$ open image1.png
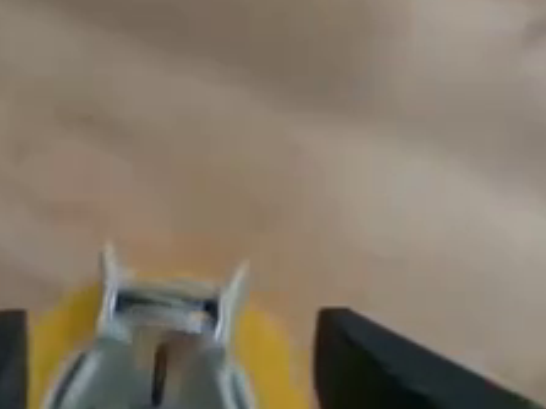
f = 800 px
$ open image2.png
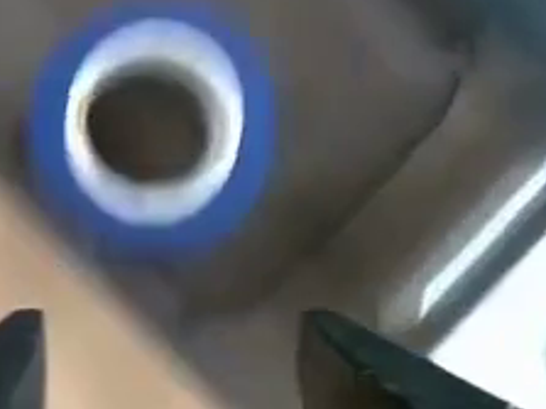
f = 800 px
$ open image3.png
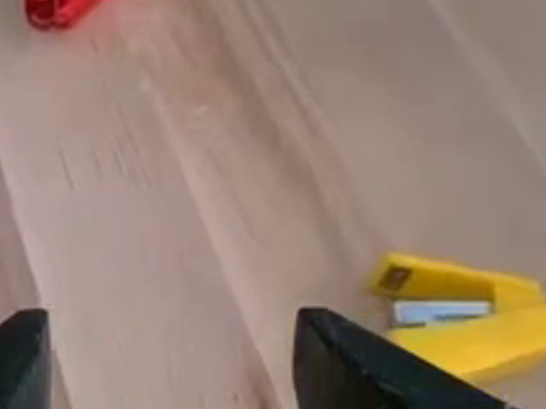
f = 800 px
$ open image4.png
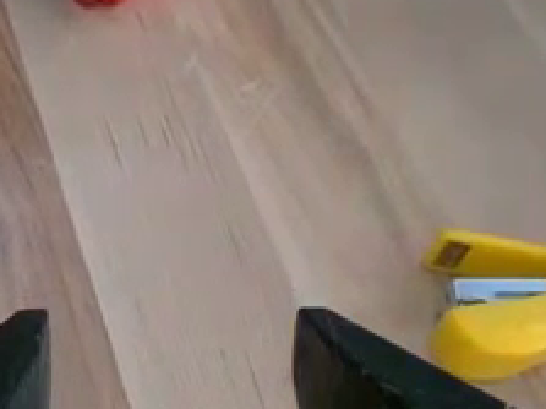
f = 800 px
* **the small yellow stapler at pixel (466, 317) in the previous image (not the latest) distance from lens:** 17.9 cm.
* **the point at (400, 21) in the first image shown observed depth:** 19.8 cm.
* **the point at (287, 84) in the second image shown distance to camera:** 25.0 cm.
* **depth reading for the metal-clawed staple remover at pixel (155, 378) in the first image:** 14.7 cm.
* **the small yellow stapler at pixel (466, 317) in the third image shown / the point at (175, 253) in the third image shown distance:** 6.5 cm.
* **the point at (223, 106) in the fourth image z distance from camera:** 20.7 cm.
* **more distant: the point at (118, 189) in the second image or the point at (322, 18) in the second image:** The point at (322, 18) in the second image.
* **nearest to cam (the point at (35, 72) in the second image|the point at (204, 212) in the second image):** The point at (204, 212) in the second image.
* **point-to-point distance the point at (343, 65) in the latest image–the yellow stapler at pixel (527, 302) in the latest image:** 8.0 cm.
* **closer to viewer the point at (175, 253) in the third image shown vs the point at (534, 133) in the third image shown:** The point at (175, 253) in the third image shown.
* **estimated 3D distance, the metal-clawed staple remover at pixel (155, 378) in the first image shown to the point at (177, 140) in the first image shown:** 6.0 cm.
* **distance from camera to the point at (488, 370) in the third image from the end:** 27.1 cm.
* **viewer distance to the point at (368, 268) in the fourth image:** 19.1 cm.
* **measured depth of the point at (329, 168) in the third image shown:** 21.0 cm.
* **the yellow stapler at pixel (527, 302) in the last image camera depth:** 17.3 cm.
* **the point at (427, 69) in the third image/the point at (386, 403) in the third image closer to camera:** The point at (386, 403) in the third image.
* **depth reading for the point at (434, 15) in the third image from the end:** 25.9 cm.
